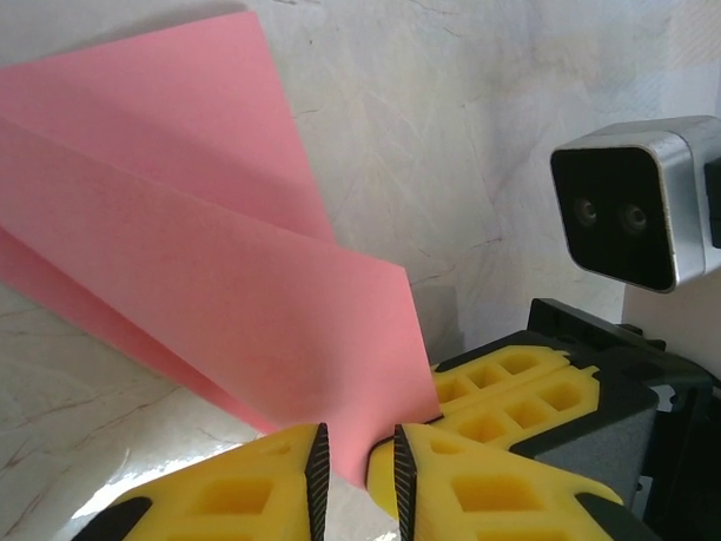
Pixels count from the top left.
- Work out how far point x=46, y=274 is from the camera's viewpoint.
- 8.0 cm
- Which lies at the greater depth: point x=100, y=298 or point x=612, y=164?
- Point x=612, y=164
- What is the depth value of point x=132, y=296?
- 8.7 cm
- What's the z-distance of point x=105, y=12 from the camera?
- 8.3 cm
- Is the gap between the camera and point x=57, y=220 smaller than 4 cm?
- No
